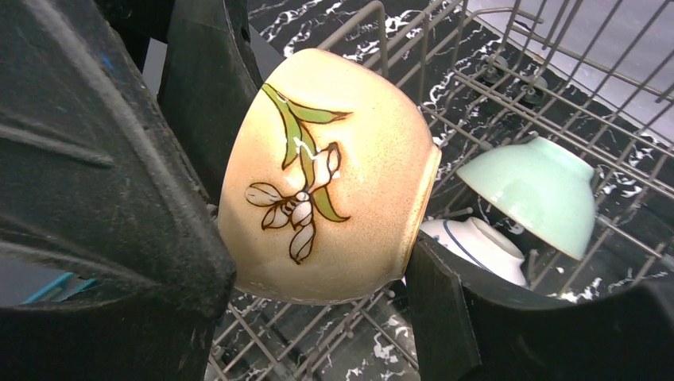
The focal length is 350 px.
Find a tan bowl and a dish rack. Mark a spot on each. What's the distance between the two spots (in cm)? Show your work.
Tan bowl: pixel (323, 205), depth ≈ 11.2 cm
Dish rack: pixel (485, 90), depth ≈ 43.5 cm
Difference in the image plane ≈ 23.5 cm
Depth difference = 43.5 − 11.2 = 32.3 cm
Distance = √(difference in the image plane² + depth difference²) = √(23.5² + 32.3²) = 39.9 cm
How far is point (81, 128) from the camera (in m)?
0.064
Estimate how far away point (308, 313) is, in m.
0.360
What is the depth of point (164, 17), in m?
0.125
